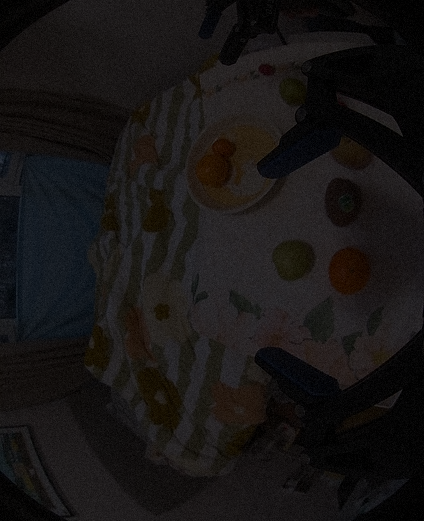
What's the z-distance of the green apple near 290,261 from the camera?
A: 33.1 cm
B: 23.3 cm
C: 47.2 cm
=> B
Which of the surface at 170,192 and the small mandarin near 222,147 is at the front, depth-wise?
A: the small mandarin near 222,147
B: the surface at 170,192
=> A
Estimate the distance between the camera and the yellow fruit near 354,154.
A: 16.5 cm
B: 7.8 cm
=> A
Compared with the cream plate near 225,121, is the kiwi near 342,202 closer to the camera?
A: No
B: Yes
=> B
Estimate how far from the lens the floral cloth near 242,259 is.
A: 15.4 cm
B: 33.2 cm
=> B
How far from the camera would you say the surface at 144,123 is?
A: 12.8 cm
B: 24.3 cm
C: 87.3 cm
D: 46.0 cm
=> C
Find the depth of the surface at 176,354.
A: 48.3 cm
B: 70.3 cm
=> B
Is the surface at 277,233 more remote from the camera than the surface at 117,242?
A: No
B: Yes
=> A
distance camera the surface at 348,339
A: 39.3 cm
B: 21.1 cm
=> B
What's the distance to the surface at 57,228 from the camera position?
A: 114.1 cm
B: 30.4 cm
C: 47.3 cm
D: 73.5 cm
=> A
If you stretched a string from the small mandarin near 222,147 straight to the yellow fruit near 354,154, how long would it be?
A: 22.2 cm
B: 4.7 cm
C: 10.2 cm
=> A
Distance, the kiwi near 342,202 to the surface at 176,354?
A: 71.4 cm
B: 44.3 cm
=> A
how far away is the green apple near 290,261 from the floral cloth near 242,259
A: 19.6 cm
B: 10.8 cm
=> B
